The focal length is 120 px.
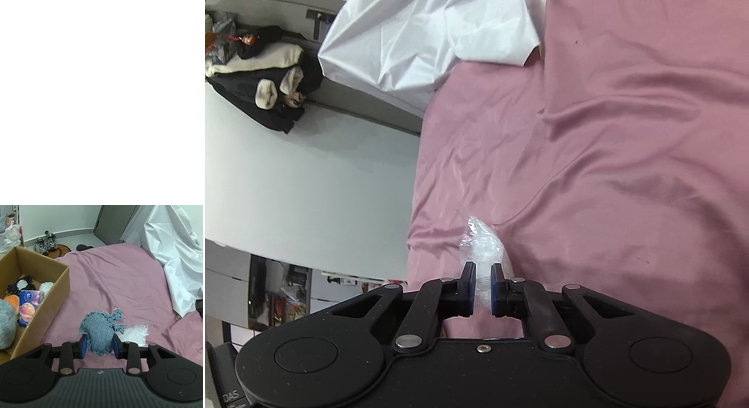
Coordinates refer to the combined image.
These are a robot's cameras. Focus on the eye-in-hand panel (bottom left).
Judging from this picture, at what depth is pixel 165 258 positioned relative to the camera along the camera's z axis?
447 millimetres

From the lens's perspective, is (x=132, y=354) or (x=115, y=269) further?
(x=115, y=269)

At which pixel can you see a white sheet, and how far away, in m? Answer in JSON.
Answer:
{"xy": [184, 270], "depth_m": 0.453}

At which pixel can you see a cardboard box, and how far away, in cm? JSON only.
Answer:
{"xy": [54, 305], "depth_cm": 18.7}

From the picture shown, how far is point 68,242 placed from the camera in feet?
3.559

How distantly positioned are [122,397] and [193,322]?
1.474 feet

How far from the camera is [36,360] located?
0.063 m

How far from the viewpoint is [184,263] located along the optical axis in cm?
43.8

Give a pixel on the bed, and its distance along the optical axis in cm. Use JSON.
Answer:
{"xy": [124, 286], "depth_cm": 32.1}

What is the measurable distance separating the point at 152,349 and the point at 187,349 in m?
0.312

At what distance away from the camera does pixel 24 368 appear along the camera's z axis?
52 millimetres

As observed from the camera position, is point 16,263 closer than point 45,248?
Yes

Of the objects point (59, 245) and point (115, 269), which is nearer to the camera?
point (115, 269)

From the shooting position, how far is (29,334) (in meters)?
0.131

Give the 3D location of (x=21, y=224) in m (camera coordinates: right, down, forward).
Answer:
(-0.781, -0.812, 0.710)

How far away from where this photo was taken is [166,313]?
0.318 metres

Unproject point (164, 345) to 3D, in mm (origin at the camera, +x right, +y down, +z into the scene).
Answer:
(163, 99, 259)

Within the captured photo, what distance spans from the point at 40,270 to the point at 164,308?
0.349m

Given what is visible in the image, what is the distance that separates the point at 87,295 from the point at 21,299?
0.150m

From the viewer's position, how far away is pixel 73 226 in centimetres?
107.8
